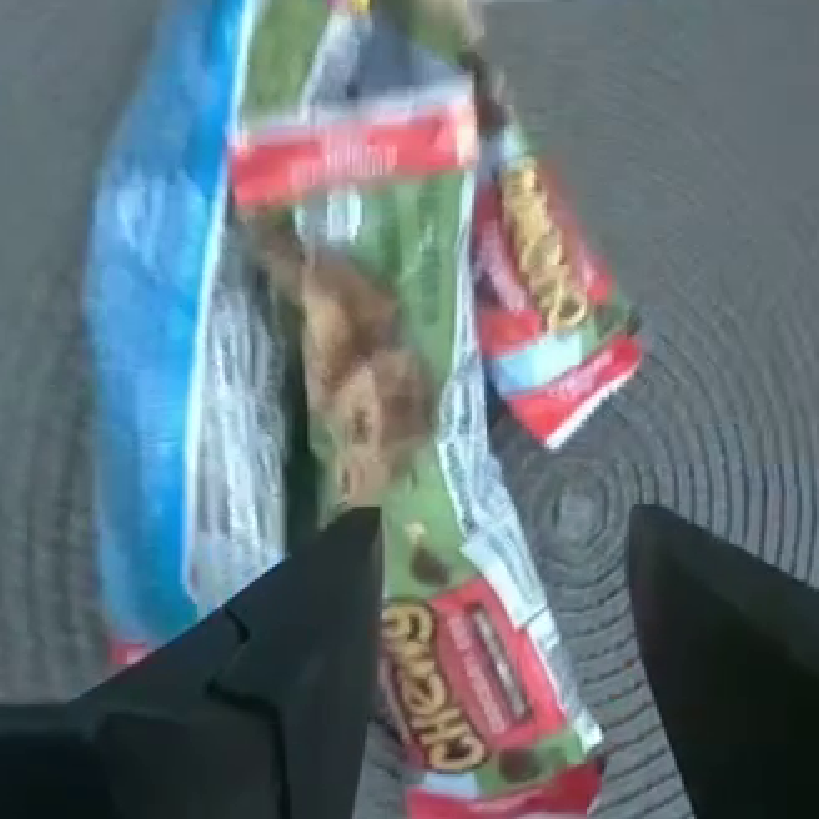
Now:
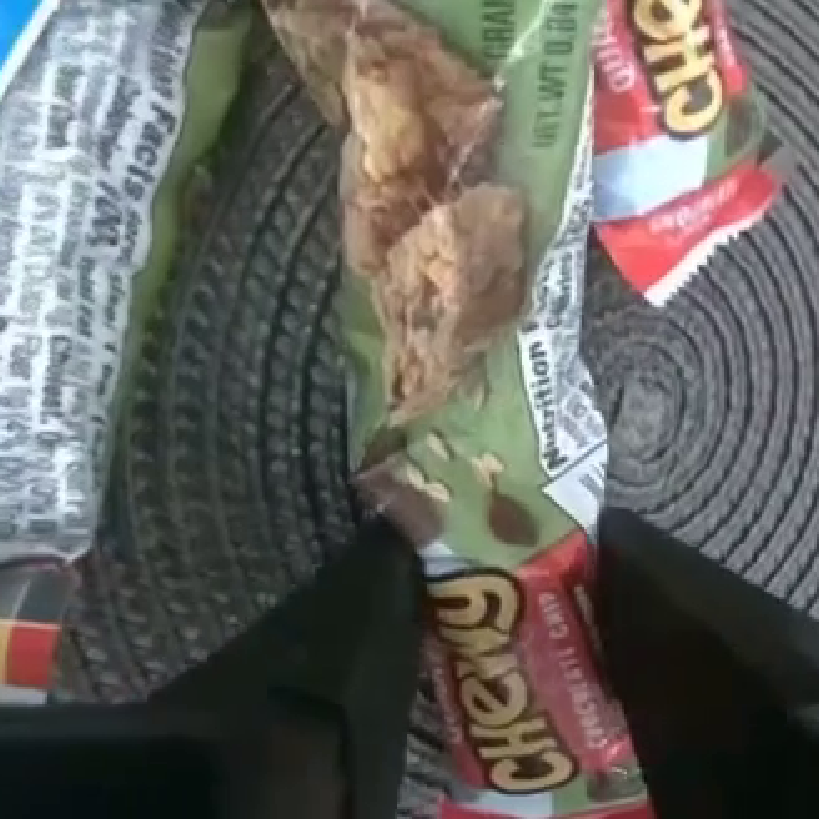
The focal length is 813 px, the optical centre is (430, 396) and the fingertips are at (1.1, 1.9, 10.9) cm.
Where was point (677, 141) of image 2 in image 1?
[560, 336]
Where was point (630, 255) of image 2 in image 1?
[537, 413]
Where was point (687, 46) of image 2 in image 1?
[558, 276]
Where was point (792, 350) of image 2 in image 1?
[686, 455]
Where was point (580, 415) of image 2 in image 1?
[492, 495]
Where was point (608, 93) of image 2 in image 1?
[507, 314]
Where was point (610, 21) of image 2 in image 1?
[501, 268]
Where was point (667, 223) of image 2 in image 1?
[561, 388]
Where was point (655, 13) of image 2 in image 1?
[533, 262]
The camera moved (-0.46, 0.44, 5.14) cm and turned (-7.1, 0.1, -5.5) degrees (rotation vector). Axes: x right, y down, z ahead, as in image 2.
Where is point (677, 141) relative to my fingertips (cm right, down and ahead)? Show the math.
In image 1: (560, 336)
Lens distortion: small
With the camera's turn undone = (560, 336) rotated by (7.1, -0.1, 5.5) degrees = (571, 246)
Parallax in x = 571 - 677 = -106 px
Pixels from centre = 571 - 430 = 141 px
Depth = (focal length * move right - pixels from centre * move ahead) / parallax = (813 * (-0.46) - 141 * 5.14) / (-106) = (-373.98 - 724.74) / (-106) = -1098.72 / (-106) = 10.4 cm
Right of the camera = (x - centre x) * depth / focal length = (677 - 430) * 10.4 / 813 = 3.2 cm
Down from the camera = (y - centre y) * depth / focal length = (141 - 396) * 10.4 / 813 = -3.3 cm
Offset = (right, down, depth) - fingertips = (3.2, -3.3, 10.4) - (1.1, 1.9, 10.9) = (2.1, -5.2, -0.5) cm
Would the fingertips close on that exact spot? no
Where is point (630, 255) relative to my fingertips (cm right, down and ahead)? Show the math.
In image 1: (537, 413)
Lens distortion: small
With the camera's turn undone = (537, 413) rotated by (7.1, -0.1, 5.5) degrees = (539, 322)
Parallax in x = 539 - 630 = -91 px
Pixels from centre = 539 - 430 = 109 px
Depth = (focal length * move right - pixels from centre * move ahead) / parallax = (813 * (-0.46) - 109 * 5.14) / (-91) = (-373.98 - 560.26) / (-91) = -934.24 / (-91) = 10.3 cm
Right of the camera = (x - centre x) * depth / focal length = (630 - 430) * 10.3 / 813 = 2.5 cm
Down from the camera = (y - centre y) * depth / focal length = (255 - 396) * 10.3 / 813 = -1.8 cm
Offset = (right, down, depth) - fingertips = (2.5, -1.8, 10.3) - (1.1, 1.9, 10.9) = (1.4, -3.7, -0.6) cm
Would the fingertips close on that exact spot? no
